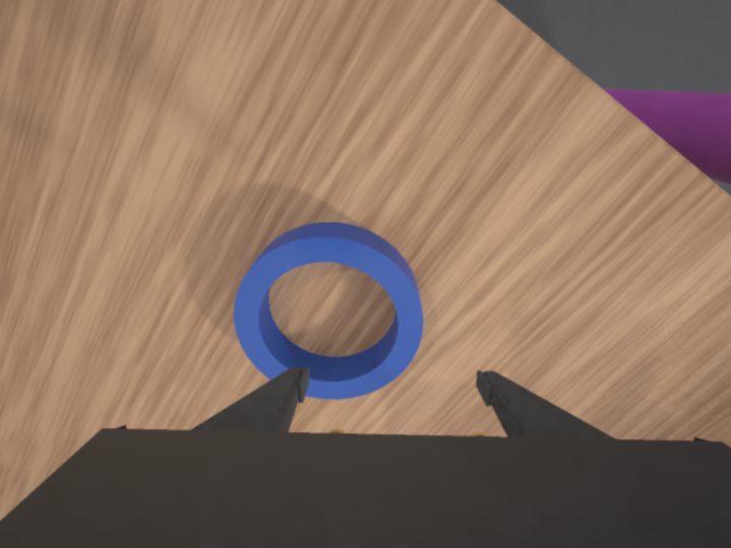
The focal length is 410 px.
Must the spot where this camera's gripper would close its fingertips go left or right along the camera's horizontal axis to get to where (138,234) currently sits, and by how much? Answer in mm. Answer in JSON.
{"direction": "left", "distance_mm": 137}

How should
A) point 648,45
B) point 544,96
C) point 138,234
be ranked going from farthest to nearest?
point 648,45, point 138,234, point 544,96

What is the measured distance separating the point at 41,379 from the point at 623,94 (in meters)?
0.773

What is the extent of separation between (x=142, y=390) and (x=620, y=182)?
31.4 cm

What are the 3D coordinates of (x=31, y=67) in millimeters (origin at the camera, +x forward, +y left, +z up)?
(196, 158, 98)

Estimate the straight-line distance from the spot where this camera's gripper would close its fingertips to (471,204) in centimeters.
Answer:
10.5

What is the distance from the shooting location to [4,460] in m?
0.310

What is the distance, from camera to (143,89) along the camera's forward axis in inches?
7.82

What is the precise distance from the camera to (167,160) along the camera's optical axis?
213 millimetres

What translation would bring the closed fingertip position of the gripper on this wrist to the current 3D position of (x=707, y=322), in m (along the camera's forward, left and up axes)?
(0.082, -0.192, 0.012)

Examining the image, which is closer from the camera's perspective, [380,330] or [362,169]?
[362,169]

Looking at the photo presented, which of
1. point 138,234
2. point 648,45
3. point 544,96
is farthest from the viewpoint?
point 648,45

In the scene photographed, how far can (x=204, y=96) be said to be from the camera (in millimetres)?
199

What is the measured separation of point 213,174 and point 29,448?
26.1 cm

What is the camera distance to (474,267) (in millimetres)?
234

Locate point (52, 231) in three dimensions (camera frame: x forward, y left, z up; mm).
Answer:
(231, 175, 23)

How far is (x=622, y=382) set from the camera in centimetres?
26.6

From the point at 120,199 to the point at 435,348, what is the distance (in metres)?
0.198

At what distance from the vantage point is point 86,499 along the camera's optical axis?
0.241ft

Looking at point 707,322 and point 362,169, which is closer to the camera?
point 362,169

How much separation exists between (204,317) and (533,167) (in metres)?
0.204

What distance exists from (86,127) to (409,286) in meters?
0.181

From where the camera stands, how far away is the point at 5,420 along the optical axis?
29.2 cm

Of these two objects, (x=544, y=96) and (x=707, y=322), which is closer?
(x=544, y=96)

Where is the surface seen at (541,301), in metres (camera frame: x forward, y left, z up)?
(0.242, -0.103, -0.016)

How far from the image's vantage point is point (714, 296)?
0.782 feet
